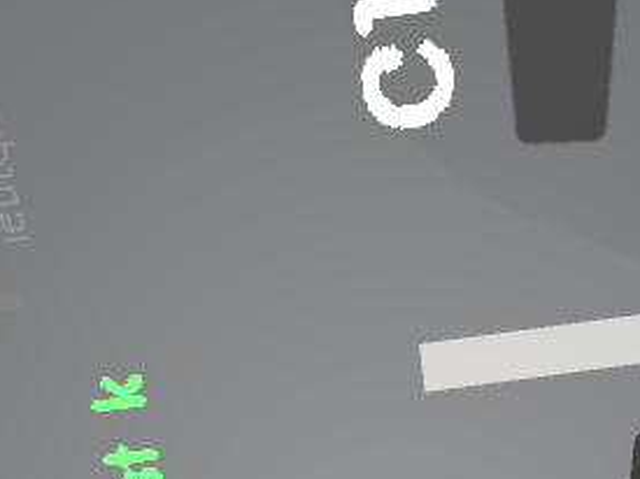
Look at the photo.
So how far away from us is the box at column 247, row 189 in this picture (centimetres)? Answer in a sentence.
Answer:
From the lens, the box at column 247, row 189 is about 15.4 centimetres away.
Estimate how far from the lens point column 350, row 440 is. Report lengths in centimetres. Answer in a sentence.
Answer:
The z-distance from the camera to point column 350, row 440 is 16.5 centimetres.
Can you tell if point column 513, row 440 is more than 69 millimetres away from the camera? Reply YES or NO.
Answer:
YES
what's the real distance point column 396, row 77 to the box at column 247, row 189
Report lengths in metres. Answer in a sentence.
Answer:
The distance separating point column 396, row 77 and the box at column 247, row 189 is roughly 0.023 metres.
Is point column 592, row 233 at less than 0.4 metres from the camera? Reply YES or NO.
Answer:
YES
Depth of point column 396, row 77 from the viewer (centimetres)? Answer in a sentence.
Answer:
Point column 396, row 77 lies at roughly 15.1 centimetres from the camera.
